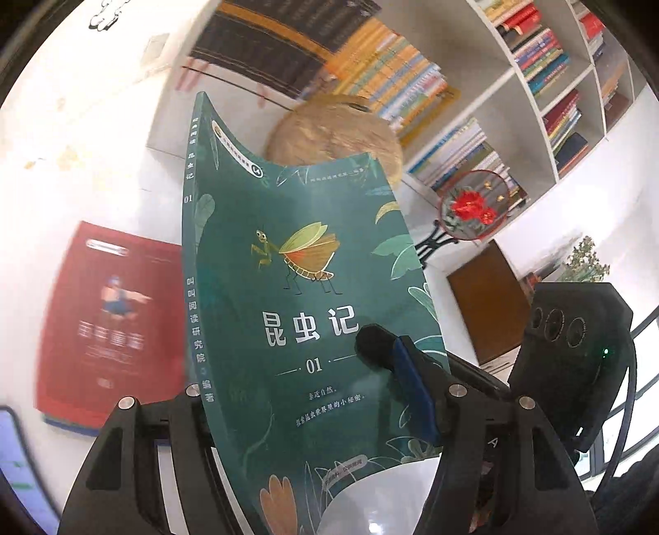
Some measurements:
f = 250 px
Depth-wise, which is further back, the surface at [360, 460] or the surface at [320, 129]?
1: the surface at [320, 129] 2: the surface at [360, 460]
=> 1
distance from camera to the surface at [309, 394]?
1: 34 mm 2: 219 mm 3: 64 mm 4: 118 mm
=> 4
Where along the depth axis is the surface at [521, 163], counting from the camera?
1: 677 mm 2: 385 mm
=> 1
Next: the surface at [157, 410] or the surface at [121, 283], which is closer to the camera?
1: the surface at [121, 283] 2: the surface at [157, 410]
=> 2
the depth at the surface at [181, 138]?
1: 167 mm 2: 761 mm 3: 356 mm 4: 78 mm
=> 3
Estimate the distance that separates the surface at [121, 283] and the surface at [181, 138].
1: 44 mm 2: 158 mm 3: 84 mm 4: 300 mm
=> 4
